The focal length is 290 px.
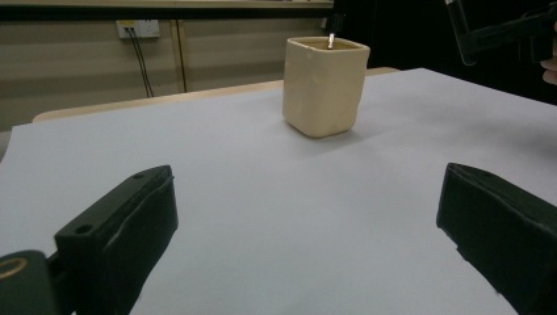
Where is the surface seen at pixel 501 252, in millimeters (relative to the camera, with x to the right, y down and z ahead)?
(54, 23, 69)

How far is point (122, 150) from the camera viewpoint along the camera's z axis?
0.32 metres

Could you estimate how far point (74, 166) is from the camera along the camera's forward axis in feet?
0.95

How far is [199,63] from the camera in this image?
150.3 centimetres

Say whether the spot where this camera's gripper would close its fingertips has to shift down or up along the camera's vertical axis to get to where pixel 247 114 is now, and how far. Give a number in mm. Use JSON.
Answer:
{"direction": "up", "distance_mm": 70}

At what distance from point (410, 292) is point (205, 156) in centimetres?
23.0

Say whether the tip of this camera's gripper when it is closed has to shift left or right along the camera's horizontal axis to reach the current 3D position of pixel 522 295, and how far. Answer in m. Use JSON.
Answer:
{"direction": "right", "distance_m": 0.046}

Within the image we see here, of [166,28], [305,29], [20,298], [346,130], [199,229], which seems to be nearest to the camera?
[20,298]

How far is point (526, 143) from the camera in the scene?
1.256 ft

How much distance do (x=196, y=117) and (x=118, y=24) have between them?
3.657 feet

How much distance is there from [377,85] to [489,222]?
1.765 feet

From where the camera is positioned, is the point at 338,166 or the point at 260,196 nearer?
the point at 260,196

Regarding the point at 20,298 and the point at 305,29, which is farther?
the point at 305,29

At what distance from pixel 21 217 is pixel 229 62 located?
58.20 inches

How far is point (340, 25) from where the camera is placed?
0.38m

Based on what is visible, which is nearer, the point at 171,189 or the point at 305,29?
the point at 171,189

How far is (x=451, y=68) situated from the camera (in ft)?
3.66

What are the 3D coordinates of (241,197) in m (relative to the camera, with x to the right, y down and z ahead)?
(-0.035, 0.037, 0.260)

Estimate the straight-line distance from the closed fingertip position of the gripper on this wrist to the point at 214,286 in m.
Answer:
0.12

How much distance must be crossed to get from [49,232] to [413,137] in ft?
1.32

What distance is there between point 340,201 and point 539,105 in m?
0.50

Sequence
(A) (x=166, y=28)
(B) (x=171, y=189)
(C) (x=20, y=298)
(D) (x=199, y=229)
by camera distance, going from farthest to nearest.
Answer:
1. (A) (x=166, y=28)
2. (D) (x=199, y=229)
3. (B) (x=171, y=189)
4. (C) (x=20, y=298)

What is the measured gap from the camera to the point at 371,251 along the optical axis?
215 millimetres

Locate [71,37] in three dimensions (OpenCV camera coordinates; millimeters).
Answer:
(-848, -491, 1155)

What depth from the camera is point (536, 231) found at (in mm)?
60

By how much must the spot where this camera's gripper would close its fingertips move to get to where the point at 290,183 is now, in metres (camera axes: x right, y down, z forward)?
(0.002, 0.018, 0.170)

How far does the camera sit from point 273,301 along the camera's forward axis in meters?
0.18
